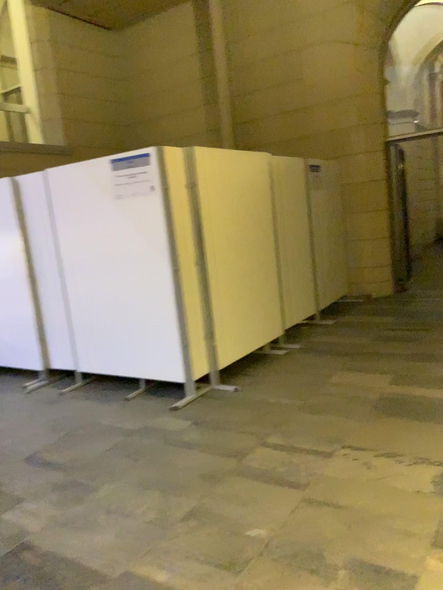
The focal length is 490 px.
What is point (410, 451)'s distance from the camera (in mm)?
2639

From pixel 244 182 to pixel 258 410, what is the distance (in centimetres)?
211

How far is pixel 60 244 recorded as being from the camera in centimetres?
421

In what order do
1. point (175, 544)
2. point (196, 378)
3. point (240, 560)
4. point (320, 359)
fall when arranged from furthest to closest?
point (320, 359) > point (196, 378) > point (175, 544) > point (240, 560)

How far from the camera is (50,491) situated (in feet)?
8.75

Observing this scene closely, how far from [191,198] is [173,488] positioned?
7.26 feet

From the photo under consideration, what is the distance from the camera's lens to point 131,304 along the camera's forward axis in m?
3.90

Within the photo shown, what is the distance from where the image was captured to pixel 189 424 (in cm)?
335

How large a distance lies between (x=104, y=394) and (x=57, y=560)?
80.3 inches

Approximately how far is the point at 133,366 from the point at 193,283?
845mm

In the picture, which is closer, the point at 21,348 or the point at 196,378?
the point at 196,378

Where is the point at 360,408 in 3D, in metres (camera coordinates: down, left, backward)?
(0.80, -0.93, -3.29)

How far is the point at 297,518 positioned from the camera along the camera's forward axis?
86.1 inches

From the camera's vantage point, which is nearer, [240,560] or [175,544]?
[240,560]

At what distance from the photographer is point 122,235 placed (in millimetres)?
3807

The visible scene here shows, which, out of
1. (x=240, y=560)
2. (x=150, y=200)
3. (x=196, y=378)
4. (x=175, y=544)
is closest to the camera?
(x=240, y=560)

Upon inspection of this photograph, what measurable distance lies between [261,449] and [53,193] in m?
2.71

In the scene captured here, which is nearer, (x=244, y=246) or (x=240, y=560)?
(x=240, y=560)

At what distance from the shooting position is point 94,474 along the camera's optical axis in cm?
279

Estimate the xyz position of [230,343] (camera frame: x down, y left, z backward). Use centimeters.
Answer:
(48, -9, -431)

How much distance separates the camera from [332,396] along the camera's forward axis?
3.54 meters

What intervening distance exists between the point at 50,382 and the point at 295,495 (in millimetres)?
2883

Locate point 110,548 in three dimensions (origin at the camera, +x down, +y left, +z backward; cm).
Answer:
(112, 47, -212)
